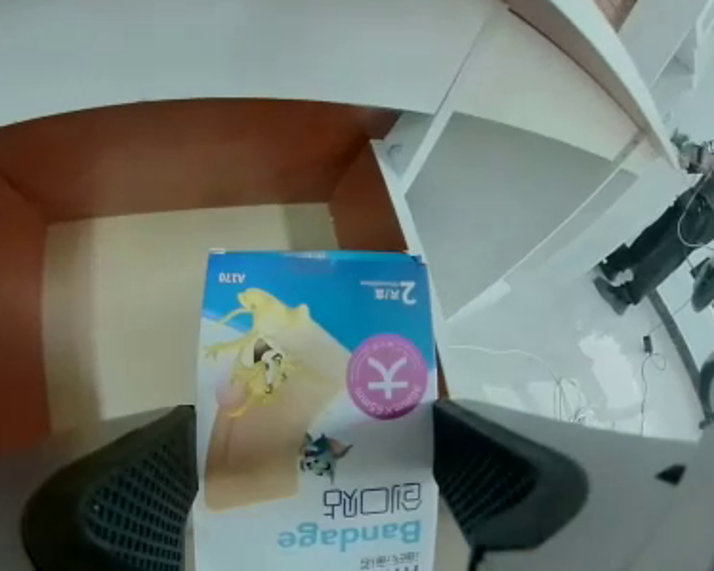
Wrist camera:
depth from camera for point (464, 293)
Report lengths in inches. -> Roughly 32.4 inches
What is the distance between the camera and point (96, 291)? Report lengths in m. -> Roughly 0.177 metres
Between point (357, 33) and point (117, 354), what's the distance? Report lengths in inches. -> Roughly 10.3 inches
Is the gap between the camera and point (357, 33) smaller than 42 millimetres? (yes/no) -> No
